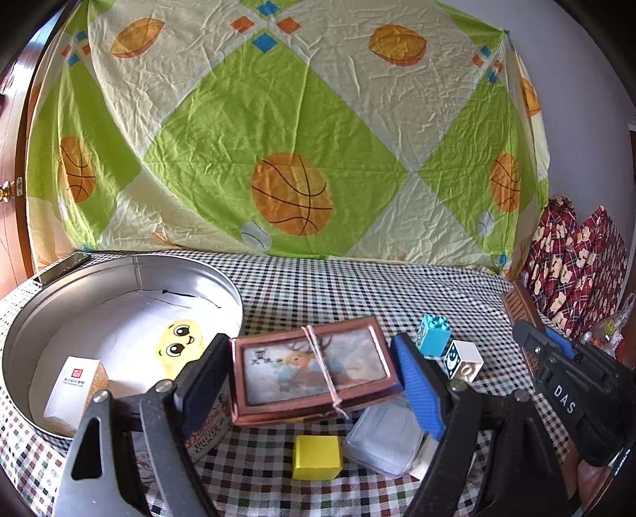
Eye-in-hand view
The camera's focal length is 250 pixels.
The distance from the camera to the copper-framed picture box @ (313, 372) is 10 cm.
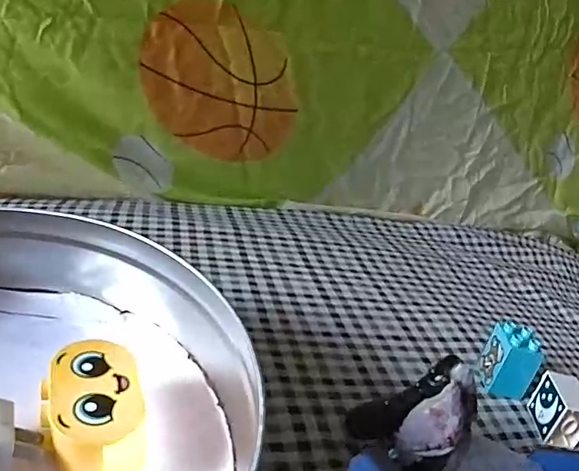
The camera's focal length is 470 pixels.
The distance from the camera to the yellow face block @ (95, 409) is 16 cm.
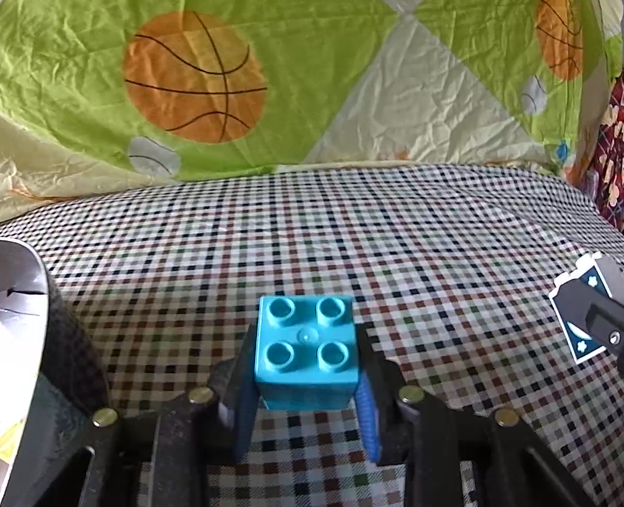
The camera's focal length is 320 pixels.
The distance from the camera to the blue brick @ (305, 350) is 9 cm.
